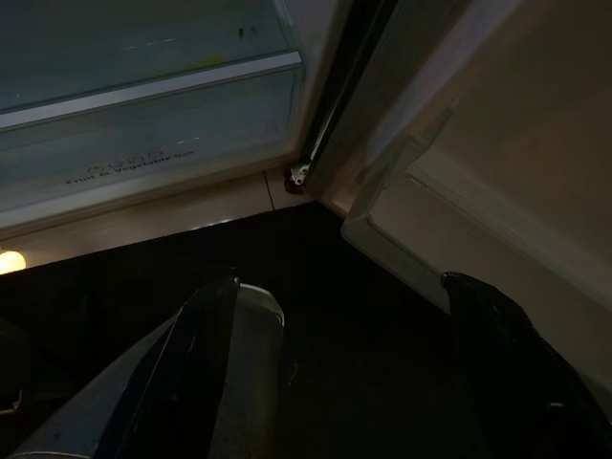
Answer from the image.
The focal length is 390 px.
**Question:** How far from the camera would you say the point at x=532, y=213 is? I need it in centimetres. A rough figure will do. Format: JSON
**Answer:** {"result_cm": 32}

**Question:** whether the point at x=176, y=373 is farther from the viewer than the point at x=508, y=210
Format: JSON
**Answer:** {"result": false}

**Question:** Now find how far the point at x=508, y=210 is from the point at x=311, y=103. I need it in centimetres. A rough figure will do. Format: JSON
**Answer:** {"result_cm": 23}

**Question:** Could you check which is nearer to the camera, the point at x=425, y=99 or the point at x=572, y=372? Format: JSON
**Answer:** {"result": "point at x=572, y=372"}

